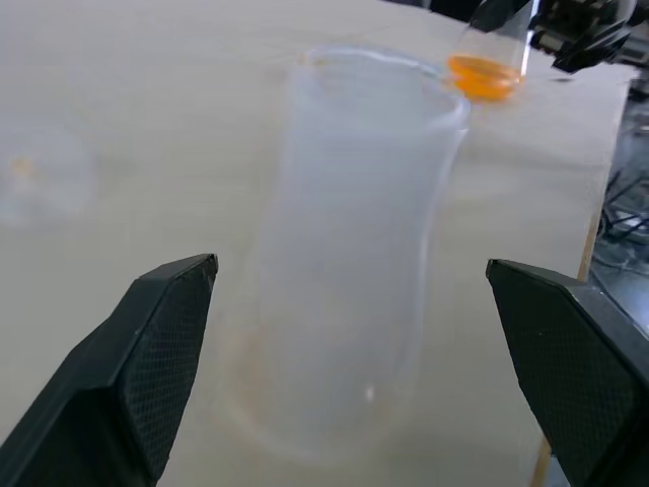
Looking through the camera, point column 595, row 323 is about 64 mm away.
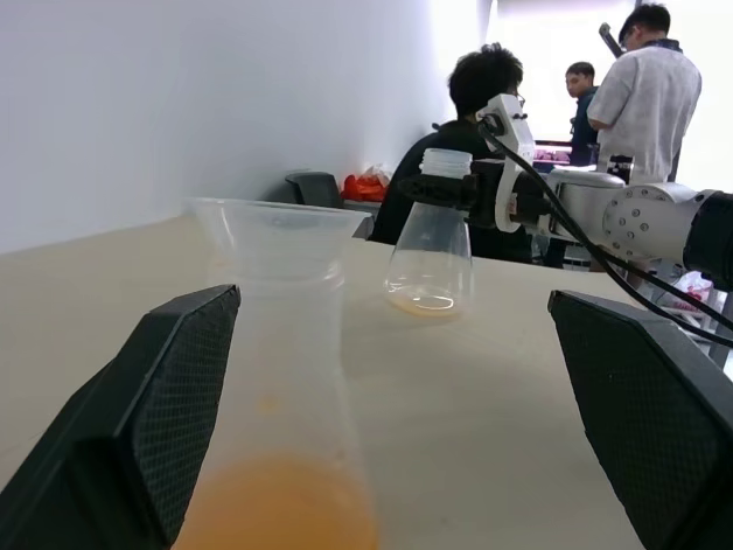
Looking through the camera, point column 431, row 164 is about 409 mm away.
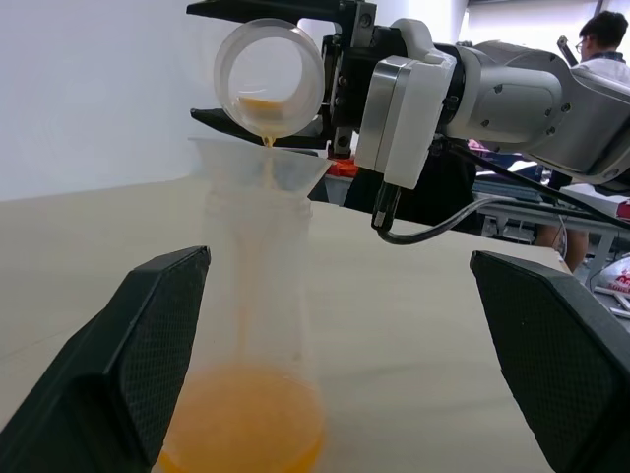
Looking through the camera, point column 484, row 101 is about 197 mm away.
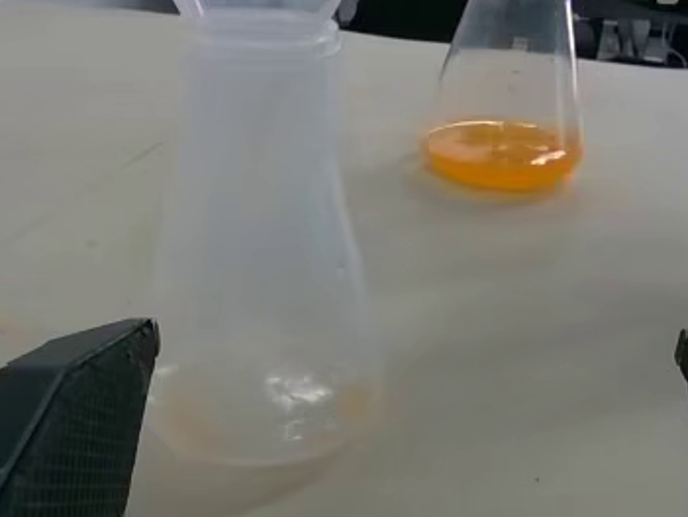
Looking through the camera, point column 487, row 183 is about 427 mm away.
